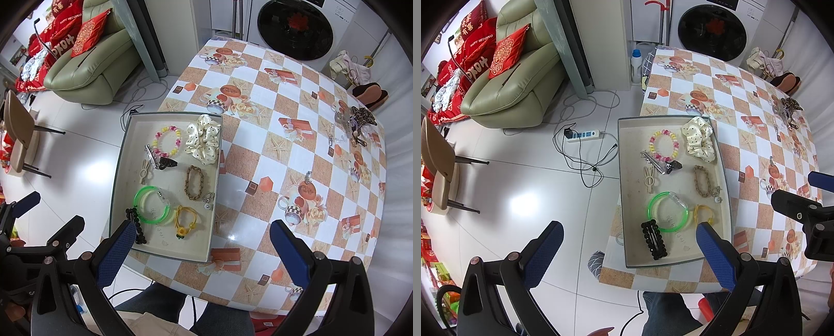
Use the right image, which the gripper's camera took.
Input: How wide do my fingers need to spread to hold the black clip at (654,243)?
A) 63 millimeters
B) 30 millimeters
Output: B) 30 millimeters
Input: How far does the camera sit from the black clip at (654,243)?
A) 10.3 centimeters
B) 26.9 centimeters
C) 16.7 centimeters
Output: B) 26.9 centimeters
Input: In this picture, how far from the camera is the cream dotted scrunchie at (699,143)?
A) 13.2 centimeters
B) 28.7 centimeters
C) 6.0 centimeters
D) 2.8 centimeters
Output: B) 28.7 centimeters
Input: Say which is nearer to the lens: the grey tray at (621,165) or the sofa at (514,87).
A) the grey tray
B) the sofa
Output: A) the grey tray
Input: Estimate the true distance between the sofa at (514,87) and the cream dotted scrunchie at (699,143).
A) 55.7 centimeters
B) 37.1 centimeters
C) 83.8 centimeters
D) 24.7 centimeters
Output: C) 83.8 centimeters
